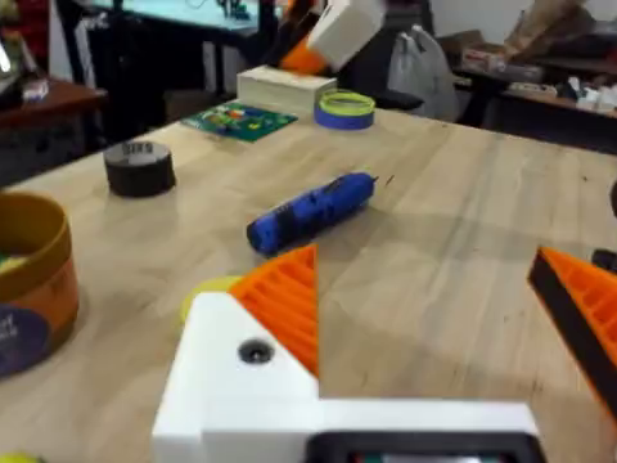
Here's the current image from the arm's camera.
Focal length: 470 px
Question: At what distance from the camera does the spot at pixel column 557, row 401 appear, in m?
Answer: about 0.373 m

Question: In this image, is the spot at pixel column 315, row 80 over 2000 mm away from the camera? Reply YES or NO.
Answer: NO

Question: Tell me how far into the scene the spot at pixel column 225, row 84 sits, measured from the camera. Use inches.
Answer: about 101.8 in

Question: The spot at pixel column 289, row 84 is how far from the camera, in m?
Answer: about 0.955 m

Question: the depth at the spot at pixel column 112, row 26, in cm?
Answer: about 189.4 cm

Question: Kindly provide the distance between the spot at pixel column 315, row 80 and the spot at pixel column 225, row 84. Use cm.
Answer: about 174.4 cm

